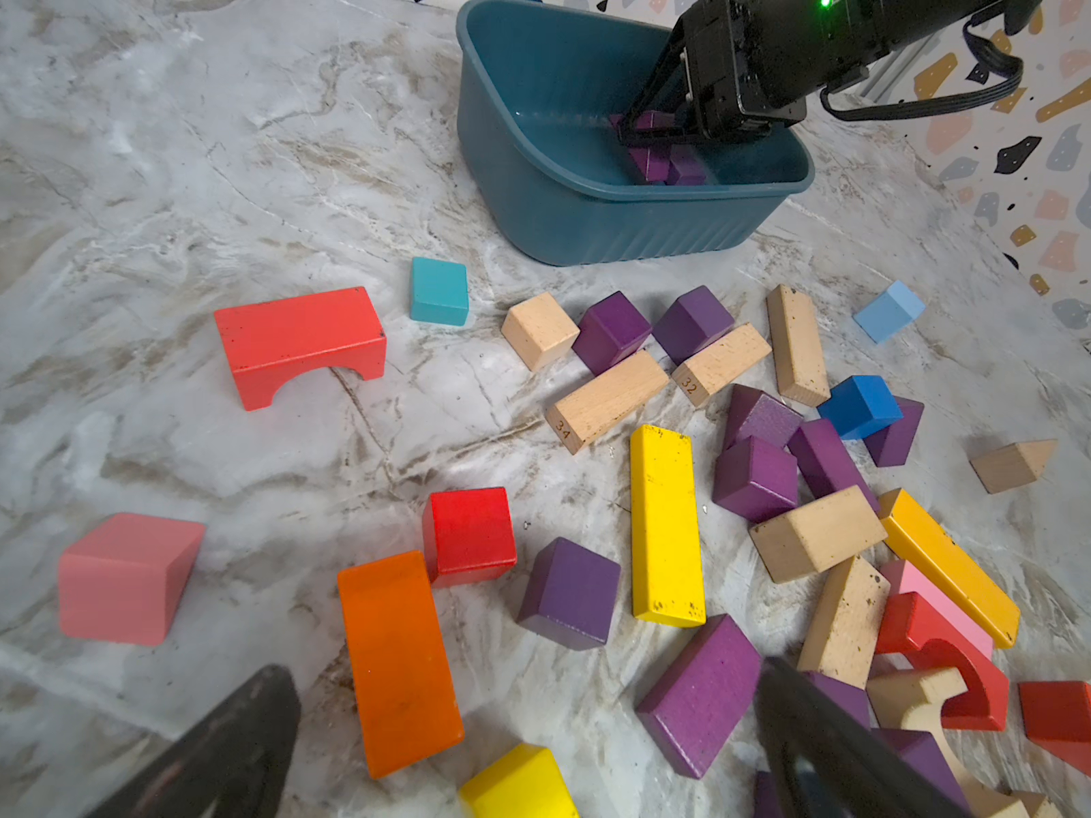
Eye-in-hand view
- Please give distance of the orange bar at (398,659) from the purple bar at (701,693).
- approx 4.9 inches
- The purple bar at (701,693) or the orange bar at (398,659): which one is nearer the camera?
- Looks like the orange bar.
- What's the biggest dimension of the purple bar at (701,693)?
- I'd guess 2.3 inches.
